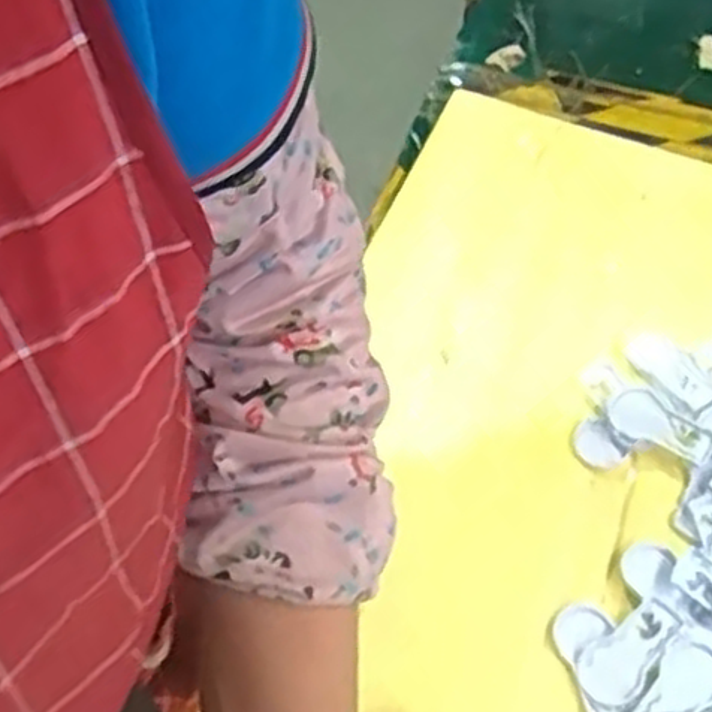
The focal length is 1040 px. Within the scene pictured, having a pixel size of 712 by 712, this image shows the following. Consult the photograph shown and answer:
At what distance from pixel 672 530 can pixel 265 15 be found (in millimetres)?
408

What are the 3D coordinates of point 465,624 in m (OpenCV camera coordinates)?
(0.060, 0.146, 0.573)

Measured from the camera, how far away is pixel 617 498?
61.6 cm

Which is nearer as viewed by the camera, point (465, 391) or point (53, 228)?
point (53, 228)

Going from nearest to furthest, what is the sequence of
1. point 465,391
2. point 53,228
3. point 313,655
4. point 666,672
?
point 53,228, point 313,655, point 666,672, point 465,391

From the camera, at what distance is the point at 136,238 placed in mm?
258

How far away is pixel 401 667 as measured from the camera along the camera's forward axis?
0.556m

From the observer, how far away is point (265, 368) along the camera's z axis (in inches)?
15.48

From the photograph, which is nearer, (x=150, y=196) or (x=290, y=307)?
(x=150, y=196)

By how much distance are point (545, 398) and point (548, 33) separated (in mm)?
355

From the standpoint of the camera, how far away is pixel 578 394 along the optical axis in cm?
65.2

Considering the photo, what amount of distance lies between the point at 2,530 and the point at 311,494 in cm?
14.5

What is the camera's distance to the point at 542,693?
21.76 inches

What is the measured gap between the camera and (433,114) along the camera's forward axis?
2.602ft

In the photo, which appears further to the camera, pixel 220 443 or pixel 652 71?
pixel 652 71

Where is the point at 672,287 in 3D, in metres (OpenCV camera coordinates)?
(0.218, -0.047, 0.712)

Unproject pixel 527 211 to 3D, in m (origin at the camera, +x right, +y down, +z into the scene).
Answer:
(0.125, -0.106, 0.755)

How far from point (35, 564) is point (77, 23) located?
139mm

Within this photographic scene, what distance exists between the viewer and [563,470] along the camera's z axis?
0.630 m

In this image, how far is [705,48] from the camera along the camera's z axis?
0.840 meters

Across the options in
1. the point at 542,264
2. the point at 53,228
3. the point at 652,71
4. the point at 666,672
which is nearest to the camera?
the point at 53,228

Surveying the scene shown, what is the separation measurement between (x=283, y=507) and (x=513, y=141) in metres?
0.485

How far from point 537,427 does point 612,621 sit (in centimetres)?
12.8
